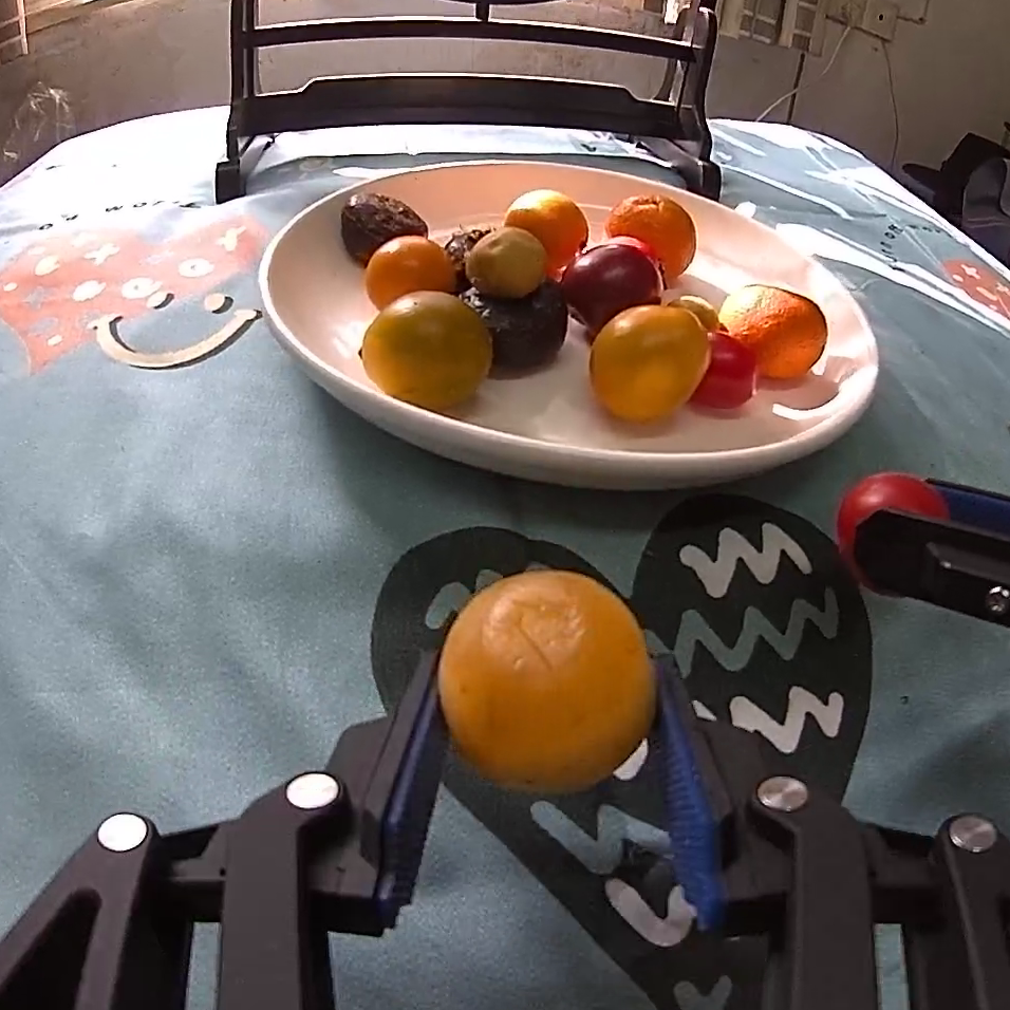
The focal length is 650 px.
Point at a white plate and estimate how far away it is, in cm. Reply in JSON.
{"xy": [588, 456], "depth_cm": 16.4}
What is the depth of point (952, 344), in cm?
30.7
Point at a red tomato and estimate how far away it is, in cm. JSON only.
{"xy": [730, 379], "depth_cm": 21.9}
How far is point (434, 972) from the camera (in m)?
0.11
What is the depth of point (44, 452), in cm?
18.0
